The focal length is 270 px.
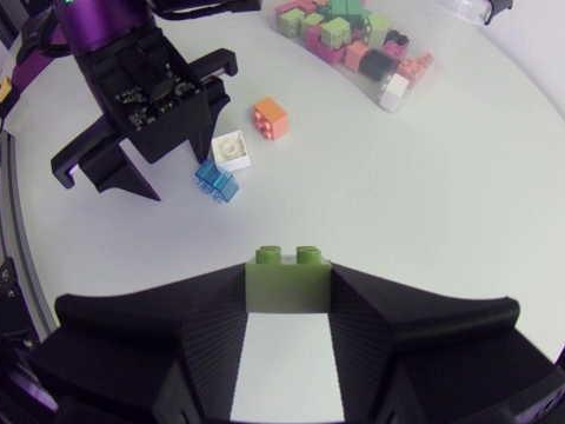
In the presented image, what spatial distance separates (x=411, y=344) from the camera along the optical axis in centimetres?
3.9

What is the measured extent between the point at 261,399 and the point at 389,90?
1.098 feet

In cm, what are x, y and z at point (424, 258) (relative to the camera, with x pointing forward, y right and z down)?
(23.4, 13.8, 4.7)

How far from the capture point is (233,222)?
248mm

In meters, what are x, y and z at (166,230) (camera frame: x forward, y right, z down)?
(0.246, -0.114, 0.019)

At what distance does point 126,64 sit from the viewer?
0.341ft

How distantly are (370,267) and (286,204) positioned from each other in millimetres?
98

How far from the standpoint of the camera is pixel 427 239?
239mm

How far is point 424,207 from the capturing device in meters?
0.248

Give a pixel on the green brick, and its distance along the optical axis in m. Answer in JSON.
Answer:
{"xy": [290, 280], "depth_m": 0.094}

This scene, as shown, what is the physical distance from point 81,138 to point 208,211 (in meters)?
0.138

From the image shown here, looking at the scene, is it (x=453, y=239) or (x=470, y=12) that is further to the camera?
(x=453, y=239)

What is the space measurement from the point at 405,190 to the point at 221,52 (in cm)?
21.7

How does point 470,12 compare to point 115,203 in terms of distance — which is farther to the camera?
point 115,203

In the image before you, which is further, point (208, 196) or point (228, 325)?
point (208, 196)

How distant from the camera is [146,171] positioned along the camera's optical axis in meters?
0.265

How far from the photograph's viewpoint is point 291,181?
258 mm

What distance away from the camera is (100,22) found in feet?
0.290
